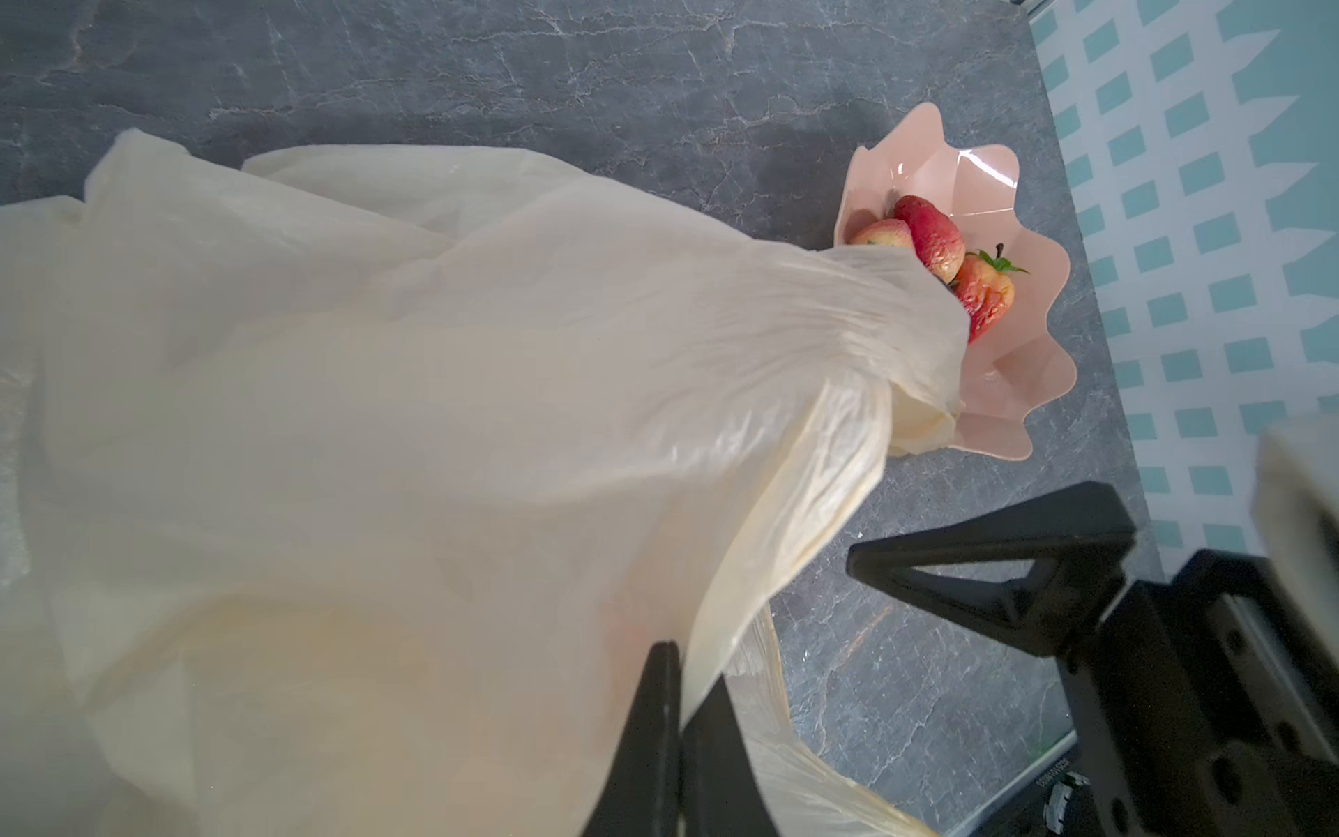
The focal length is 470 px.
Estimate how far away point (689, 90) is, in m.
0.350
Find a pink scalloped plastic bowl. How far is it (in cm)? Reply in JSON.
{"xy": [1020, 373], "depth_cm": 39.5}
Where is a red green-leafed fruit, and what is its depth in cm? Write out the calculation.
Location: (936, 236)
Edges: (903, 196), (958, 269)
Span in pixels = √((958 − 903)² + (269 − 196)²) = 91 px
Real span ≈ 6.9 cm
Depth = focal length × real span ÷ span in pixels = 470 × 6.9 ÷ 91 = 35.6 cm
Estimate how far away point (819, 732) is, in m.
0.325
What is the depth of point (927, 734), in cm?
36.4
